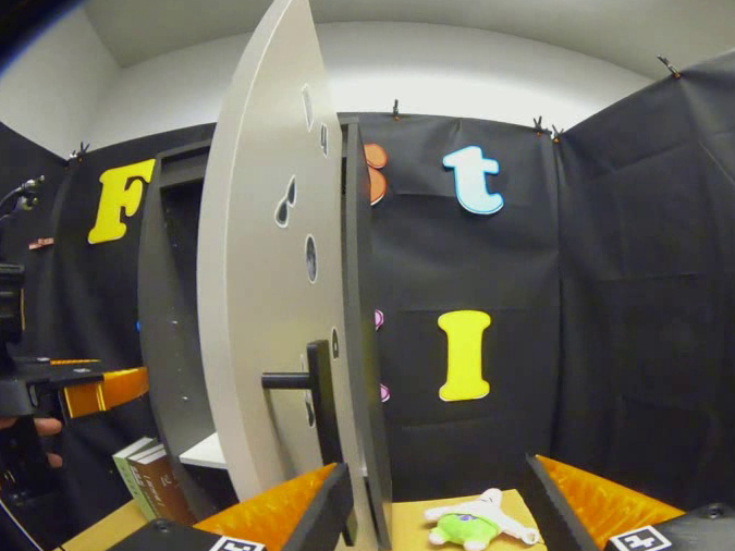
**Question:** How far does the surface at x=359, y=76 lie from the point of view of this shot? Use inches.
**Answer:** 49.2 inches from the camera.

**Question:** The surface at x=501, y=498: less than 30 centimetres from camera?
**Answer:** No.

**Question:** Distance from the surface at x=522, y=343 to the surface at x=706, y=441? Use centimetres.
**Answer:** It's about 67.7 centimetres.

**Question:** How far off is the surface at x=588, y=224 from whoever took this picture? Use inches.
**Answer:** Roughly 37.0 inches.

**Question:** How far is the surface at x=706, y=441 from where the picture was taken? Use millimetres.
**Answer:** It's 392 millimetres away.

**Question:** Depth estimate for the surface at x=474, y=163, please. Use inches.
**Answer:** Roughly 43.7 inches.

